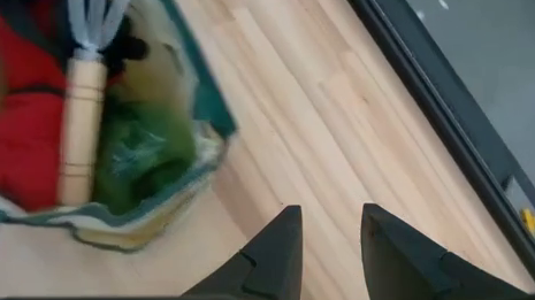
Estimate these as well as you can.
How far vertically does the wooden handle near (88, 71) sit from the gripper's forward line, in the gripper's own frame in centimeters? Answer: Up 2.4 centimeters.
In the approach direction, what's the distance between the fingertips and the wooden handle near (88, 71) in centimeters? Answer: 14.0 centimeters.
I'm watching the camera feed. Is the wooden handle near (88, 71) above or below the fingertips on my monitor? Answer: Above.
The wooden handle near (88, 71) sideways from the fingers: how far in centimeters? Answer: Left 14.3 centimeters.
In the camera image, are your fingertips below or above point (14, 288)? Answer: Above.
